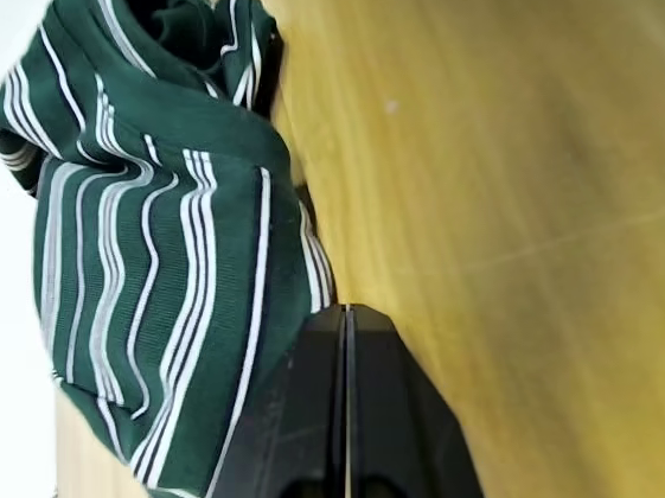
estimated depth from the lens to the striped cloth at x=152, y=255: 119 millimeters.
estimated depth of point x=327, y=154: 130 millimeters.
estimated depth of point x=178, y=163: 129 millimeters.
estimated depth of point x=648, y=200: 62 millimeters.
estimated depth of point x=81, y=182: 156 millimeters.
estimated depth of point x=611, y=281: 66 millimeters.
